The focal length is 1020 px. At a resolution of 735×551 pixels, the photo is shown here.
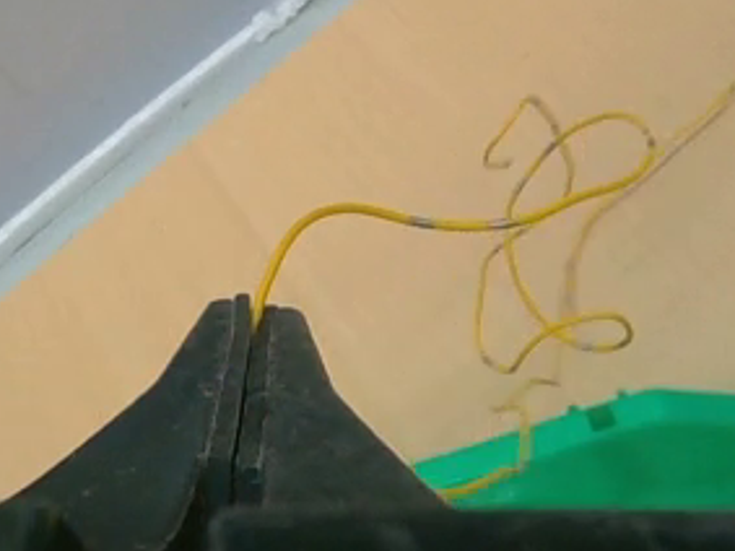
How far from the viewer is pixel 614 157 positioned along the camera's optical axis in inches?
15.78

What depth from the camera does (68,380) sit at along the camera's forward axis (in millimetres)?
457

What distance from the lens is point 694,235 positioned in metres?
0.378

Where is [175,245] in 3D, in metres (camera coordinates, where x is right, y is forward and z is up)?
(-0.089, 0.463, 0.014)

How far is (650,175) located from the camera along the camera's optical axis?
0.393m

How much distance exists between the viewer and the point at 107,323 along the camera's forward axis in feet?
1.511

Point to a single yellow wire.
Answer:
(429, 219)

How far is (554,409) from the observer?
1.225 ft

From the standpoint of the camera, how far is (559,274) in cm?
39.1

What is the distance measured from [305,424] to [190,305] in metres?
0.359

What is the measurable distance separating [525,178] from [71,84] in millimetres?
218

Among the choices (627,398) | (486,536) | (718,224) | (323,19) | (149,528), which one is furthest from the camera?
(323,19)

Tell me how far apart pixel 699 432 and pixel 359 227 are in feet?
0.582

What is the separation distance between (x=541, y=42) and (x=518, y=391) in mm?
151

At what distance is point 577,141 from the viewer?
0.409 meters

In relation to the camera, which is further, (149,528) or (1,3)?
(1,3)

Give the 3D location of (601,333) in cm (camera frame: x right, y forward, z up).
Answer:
(8.4, 37.7, -2.1)

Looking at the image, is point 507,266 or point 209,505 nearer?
point 209,505
